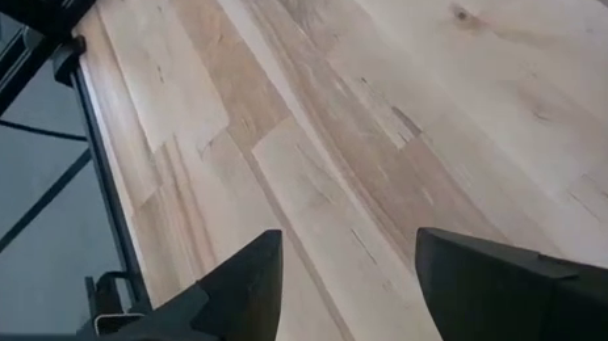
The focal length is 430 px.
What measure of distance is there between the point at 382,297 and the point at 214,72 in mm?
242

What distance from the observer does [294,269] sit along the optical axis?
0.920 ft

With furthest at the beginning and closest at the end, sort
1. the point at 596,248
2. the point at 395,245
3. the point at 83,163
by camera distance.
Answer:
1. the point at 83,163
2. the point at 395,245
3. the point at 596,248

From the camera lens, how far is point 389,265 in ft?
0.813

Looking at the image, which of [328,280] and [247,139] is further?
[247,139]

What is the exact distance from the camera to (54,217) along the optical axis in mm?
1844

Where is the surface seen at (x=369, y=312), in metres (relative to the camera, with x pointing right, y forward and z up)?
(0.038, 0.246, -0.083)

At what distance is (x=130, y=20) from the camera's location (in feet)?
1.563

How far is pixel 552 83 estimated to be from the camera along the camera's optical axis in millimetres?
229

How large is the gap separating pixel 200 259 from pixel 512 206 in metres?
0.221

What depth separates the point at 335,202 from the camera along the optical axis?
278 millimetres

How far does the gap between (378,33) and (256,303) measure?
0.262 meters

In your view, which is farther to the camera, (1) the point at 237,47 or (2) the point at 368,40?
(1) the point at 237,47

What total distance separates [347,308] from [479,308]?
185 millimetres

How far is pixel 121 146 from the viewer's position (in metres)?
0.419

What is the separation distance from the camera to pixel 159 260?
0.348 metres

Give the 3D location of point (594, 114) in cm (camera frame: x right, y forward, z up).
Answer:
(14.9, 21.4, 2.9)

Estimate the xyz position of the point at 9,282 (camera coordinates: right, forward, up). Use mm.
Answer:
(-1318, 1894, -503)

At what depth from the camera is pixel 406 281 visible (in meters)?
0.241

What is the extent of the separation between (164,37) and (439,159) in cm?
31.4

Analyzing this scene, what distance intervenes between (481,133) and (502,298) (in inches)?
7.40

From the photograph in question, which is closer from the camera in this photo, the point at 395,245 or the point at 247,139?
the point at 395,245

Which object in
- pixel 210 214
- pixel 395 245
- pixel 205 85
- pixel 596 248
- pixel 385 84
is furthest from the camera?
pixel 205 85
